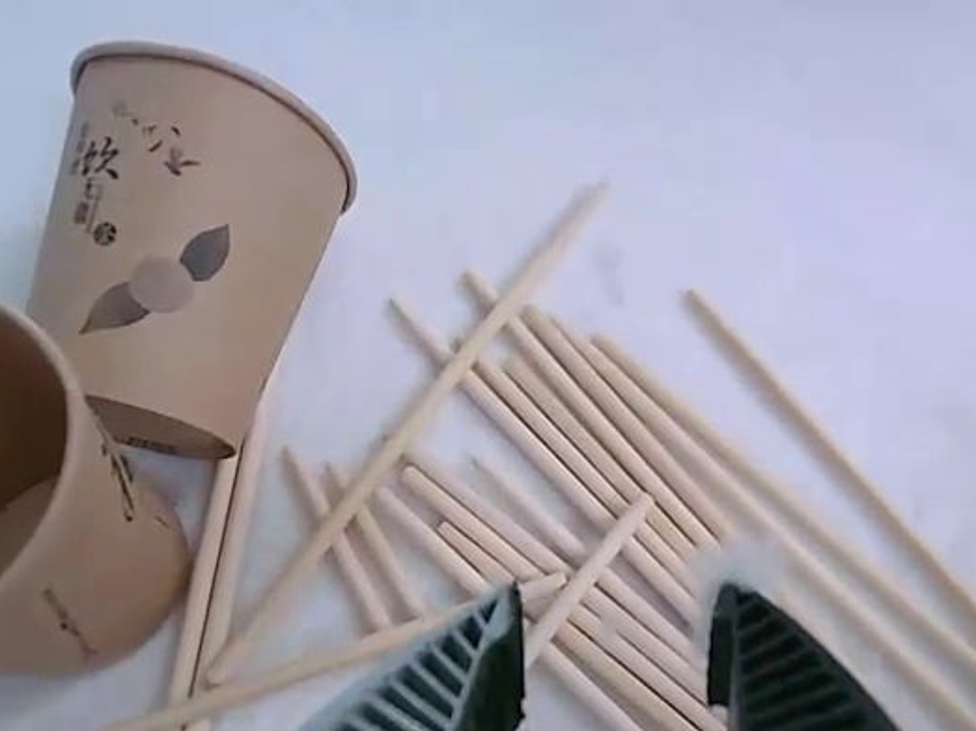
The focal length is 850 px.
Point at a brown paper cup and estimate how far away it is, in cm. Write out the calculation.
Pixel: (204, 191)
Endpoints: (154, 448), (226, 63)
Size in the image = √((226 − 154)² + (448 − 63)²) = 392 px
True size ≈ 8.2 cm
Distance = focal length × true size ÷ size in the image = 850 × 8.2 ÷ 392 = 17.8 cm
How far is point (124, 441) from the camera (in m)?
0.20
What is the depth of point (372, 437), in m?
0.21
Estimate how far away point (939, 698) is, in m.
0.21
